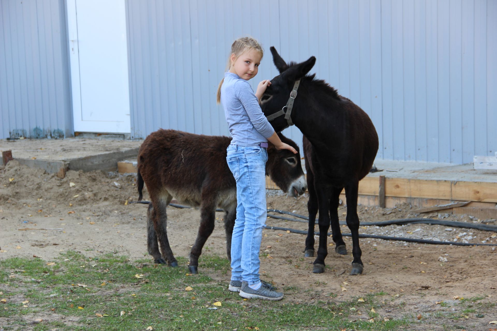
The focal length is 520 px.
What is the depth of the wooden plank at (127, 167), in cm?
932.8
